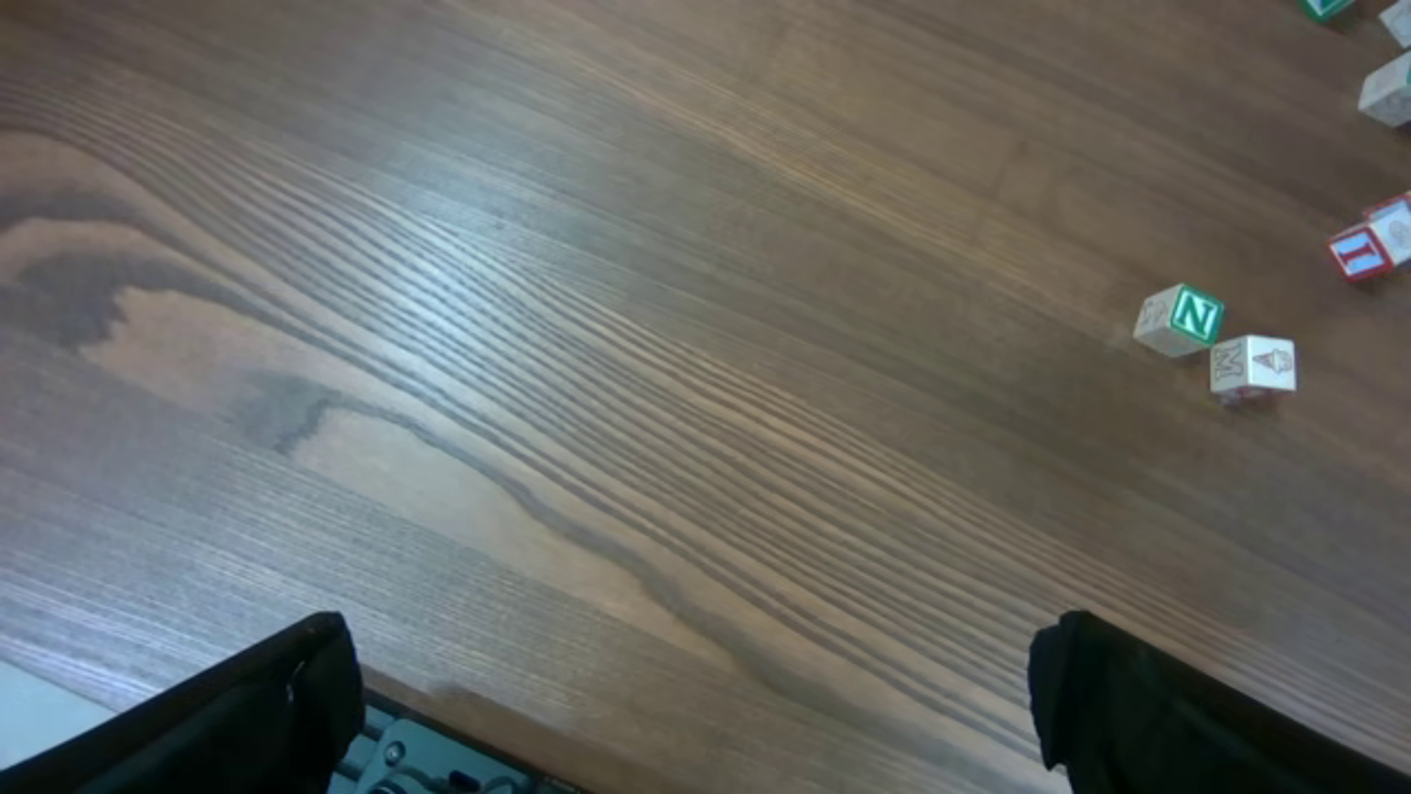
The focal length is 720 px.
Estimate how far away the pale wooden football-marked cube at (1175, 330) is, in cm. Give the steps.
Real span ≈ 3.9 cm
Opposite edges: (1166, 353), (1192, 290)
Span in the image = √((1192 − 1166)² + (353 − 290)²) = 68 px
Depth = focal length × real span ÷ span in the image = 720 × 3.9 ÷ 68 = 41.3 cm
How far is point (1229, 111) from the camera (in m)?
0.474
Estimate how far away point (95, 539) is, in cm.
36.3
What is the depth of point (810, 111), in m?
0.444
